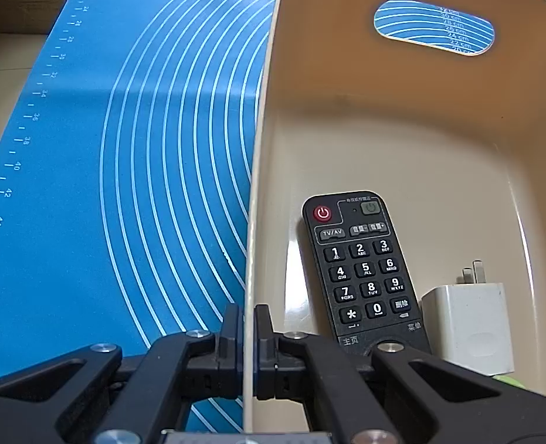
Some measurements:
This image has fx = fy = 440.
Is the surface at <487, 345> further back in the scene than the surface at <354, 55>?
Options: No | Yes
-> No
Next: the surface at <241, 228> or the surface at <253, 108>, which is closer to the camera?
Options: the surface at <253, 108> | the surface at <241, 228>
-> the surface at <241, 228>
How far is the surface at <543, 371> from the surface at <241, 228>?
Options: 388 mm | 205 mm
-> 205 mm
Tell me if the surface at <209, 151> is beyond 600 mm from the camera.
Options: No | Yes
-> No
